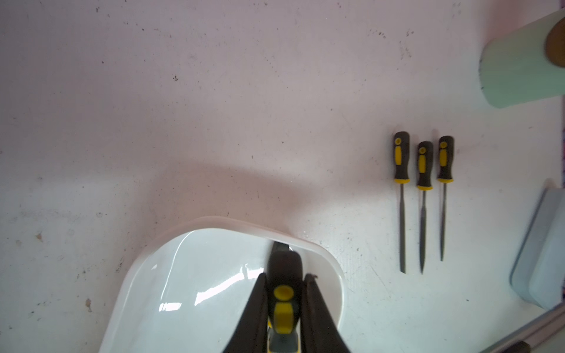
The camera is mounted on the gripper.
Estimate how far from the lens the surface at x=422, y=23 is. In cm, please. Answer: About 27.3 cm
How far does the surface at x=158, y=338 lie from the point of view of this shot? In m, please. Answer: About 0.179 m
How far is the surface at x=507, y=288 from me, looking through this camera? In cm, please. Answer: About 35.0 cm
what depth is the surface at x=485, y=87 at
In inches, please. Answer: About 12.3 in
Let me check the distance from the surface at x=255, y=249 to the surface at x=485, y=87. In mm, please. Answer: About 417 mm
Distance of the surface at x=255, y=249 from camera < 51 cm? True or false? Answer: True
